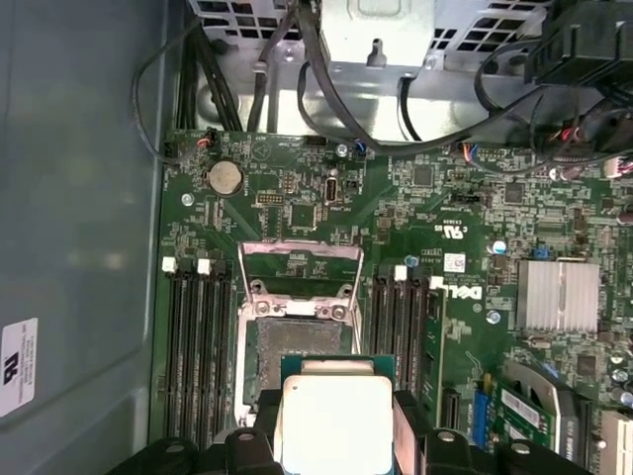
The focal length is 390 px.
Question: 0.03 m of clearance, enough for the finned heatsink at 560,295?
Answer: No

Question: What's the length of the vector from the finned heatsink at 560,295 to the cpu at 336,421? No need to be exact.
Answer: They're about 7 in apart.

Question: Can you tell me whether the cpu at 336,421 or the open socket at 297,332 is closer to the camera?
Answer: The cpu is closer to the camera.

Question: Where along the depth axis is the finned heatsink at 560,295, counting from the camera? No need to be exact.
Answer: Roughly 9 in.

